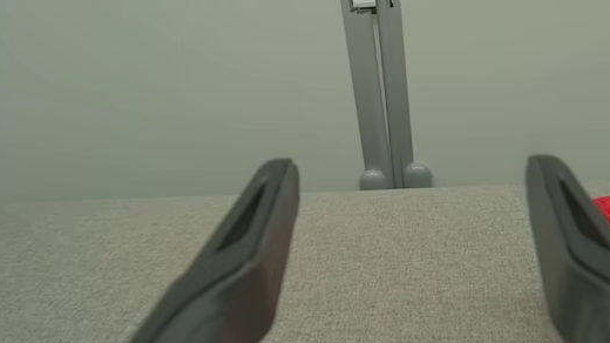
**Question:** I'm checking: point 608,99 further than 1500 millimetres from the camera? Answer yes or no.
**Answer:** No

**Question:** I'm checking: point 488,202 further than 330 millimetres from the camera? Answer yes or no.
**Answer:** Yes

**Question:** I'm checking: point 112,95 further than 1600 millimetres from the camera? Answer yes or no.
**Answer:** No

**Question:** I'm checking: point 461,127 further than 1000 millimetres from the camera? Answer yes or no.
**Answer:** No

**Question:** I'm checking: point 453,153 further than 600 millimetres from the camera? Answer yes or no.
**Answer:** Yes

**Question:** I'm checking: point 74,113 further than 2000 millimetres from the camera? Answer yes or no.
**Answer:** No

